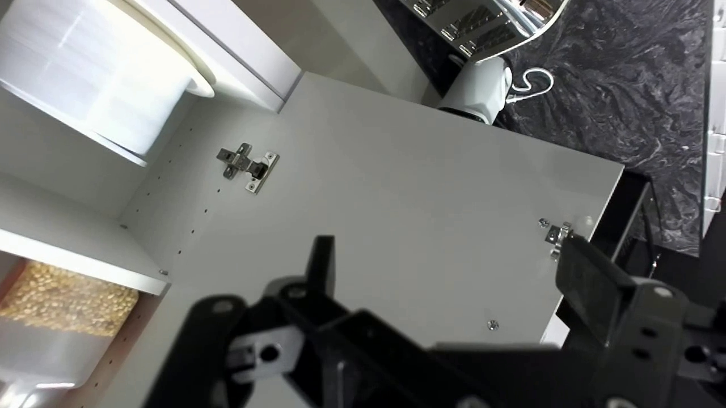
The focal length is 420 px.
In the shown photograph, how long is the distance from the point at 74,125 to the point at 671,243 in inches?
81.78

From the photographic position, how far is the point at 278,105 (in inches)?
21.96

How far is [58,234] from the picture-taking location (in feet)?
1.507

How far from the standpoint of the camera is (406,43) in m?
1.113

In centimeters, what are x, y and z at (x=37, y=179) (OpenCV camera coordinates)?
(-47.3, -3.6, 60.1)

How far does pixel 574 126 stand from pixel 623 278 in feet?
4.237

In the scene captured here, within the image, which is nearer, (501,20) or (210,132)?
(210,132)

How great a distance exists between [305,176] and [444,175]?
17.1cm

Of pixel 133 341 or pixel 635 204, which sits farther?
pixel 635 204

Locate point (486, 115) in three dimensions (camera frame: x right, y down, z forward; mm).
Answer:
(323, -237, 1111)

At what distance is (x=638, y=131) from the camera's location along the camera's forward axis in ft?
3.723

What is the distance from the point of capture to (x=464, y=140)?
43.9cm

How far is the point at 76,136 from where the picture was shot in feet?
2.043

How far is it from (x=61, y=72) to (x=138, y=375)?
343 millimetres

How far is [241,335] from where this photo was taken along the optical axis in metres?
0.102

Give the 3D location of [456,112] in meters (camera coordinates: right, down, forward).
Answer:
(0.245, -0.250, 1.128)

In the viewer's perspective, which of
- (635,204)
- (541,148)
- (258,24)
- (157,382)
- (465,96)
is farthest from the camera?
(635,204)

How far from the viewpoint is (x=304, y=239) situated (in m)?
0.472

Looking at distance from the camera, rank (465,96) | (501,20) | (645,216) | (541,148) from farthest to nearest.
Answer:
(645,216), (465,96), (501,20), (541,148)

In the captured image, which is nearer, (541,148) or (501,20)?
(541,148)

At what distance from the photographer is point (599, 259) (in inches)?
5.34

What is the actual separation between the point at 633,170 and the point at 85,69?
4.856ft

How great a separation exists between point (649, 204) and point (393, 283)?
57.43 inches
